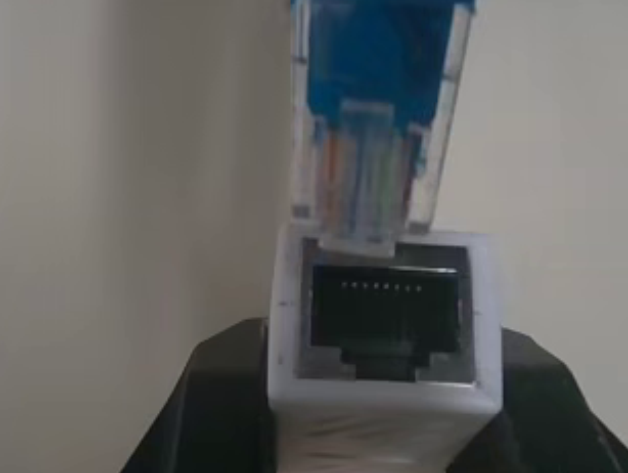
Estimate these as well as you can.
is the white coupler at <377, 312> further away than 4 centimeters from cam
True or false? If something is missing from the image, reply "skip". true
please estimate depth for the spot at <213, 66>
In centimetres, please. 11.6 centimeters
